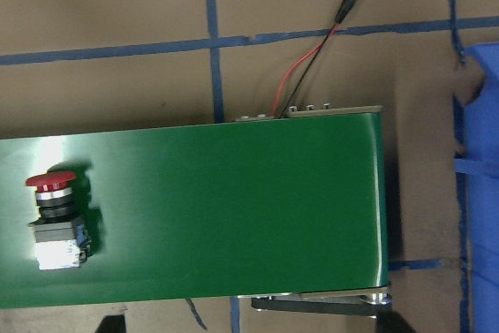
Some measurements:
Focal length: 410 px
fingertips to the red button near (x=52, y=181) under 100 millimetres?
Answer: No.
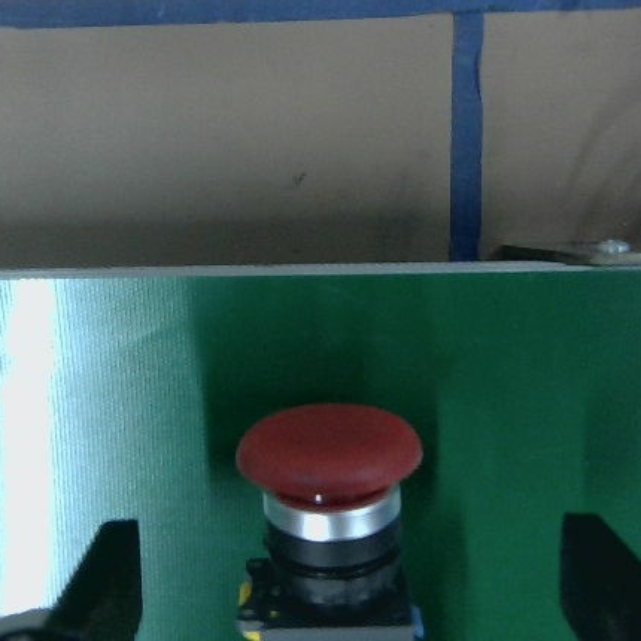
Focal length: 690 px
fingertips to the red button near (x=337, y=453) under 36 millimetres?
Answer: Yes.
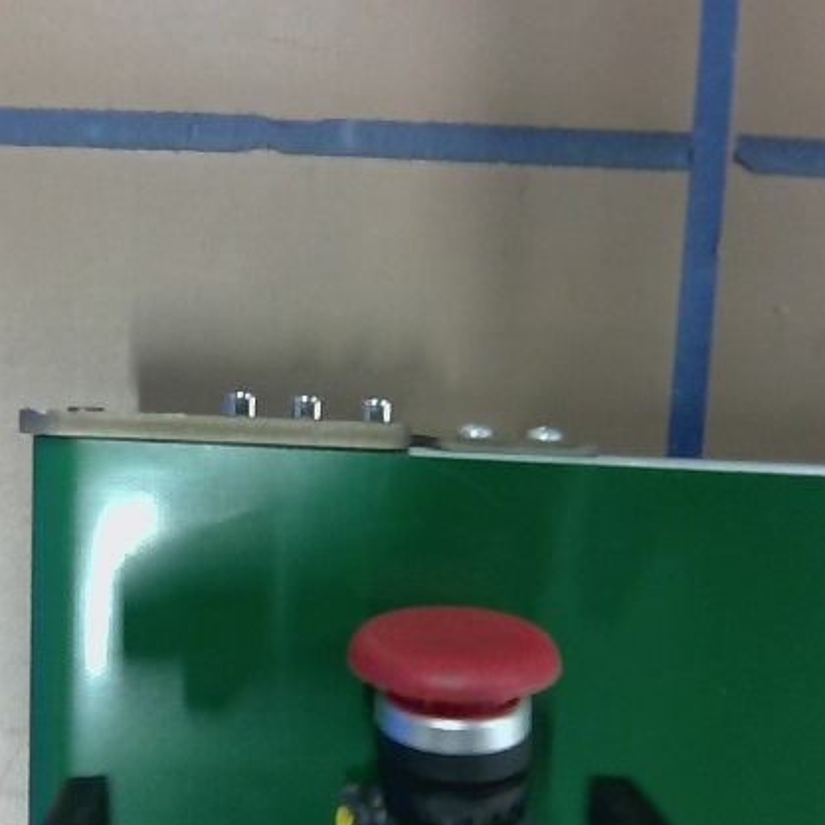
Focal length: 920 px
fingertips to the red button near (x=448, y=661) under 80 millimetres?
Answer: Yes.
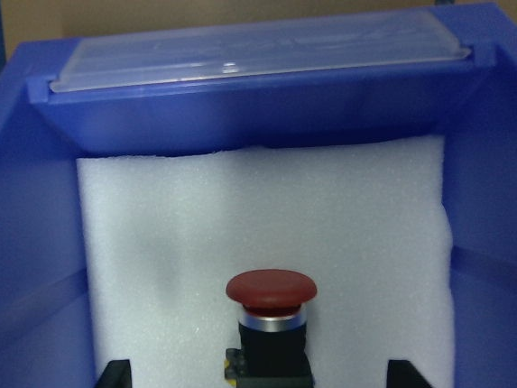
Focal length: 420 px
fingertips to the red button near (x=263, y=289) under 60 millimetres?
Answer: Yes.
